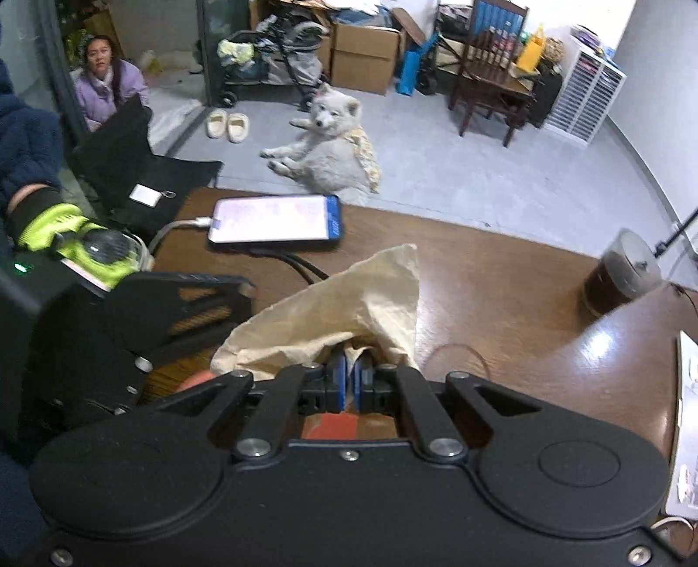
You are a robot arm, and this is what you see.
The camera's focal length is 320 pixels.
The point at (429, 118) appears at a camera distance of 6.6 feet.
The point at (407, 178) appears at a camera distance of 5.4 feet.
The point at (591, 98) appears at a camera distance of 6.0 feet.
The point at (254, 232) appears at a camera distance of 1.2 feet.
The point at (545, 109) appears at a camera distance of 6.6 feet.
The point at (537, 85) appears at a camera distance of 6.1 feet.
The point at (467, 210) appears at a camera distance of 5.1 feet.
